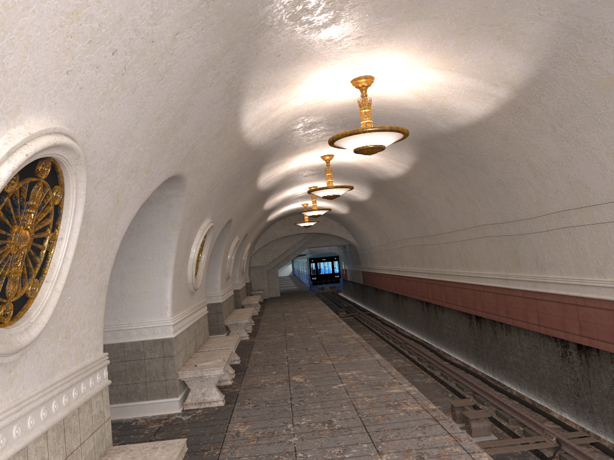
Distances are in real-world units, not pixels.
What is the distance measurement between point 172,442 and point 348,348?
6598mm

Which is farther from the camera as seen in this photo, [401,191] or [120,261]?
[401,191]

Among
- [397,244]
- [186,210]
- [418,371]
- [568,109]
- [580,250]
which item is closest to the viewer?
[568,109]

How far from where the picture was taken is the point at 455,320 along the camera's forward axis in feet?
43.2

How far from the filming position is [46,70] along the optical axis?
2.42 m

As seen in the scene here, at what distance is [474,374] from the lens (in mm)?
11427

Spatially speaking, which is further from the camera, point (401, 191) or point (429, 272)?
point (429, 272)

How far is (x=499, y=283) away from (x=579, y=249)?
2.93 meters

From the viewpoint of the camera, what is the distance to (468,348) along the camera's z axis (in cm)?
1239

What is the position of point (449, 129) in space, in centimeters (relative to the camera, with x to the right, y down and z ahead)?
(217, -154, 810)

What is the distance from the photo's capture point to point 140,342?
696 cm

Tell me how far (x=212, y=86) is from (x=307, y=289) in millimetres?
27549

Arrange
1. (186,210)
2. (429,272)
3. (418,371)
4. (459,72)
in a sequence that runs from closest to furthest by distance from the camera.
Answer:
(459,72)
(186,210)
(418,371)
(429,272)

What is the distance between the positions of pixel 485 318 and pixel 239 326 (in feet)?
19.0

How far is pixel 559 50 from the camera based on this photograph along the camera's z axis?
502 cm

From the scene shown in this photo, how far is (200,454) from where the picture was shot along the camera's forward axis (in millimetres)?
5298

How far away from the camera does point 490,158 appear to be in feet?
26.7

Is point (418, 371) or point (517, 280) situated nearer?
point (517, 280)

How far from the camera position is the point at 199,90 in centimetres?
441

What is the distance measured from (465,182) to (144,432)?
22.1 ft

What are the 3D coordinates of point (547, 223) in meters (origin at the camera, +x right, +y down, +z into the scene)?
(3.54, -0.09, 7.81)

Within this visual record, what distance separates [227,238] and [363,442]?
317 inches

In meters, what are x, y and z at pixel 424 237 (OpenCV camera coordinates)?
(3.16, 0.20, 14.25)
